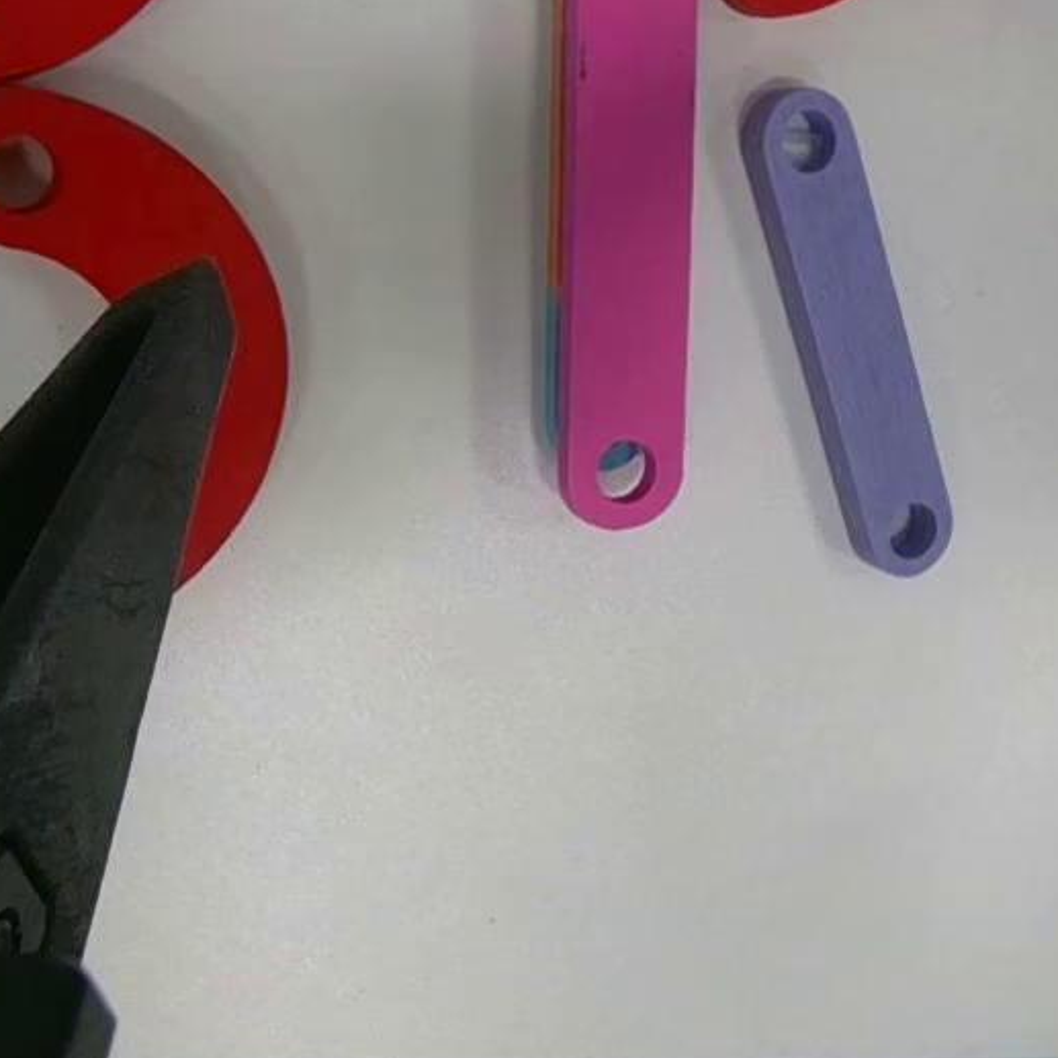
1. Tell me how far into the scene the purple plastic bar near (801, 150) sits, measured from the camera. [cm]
21.7 cm
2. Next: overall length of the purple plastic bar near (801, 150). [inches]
3.4 in
